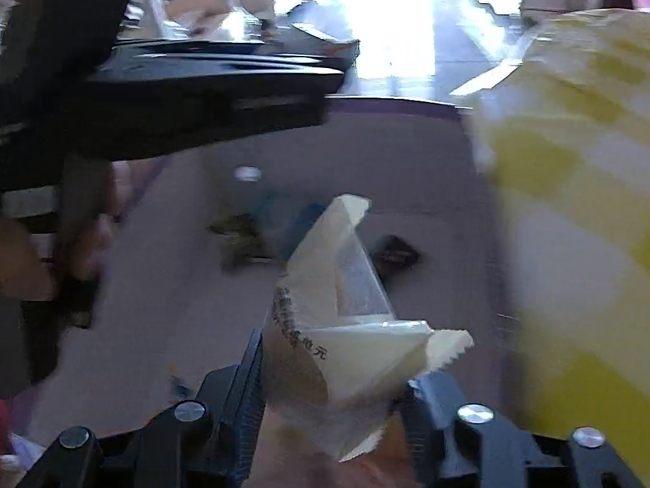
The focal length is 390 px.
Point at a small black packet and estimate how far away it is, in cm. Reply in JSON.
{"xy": [397, 254], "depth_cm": 32.1}
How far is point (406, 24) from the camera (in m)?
2.749
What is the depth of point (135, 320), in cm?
27.5
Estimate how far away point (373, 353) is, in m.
0.091
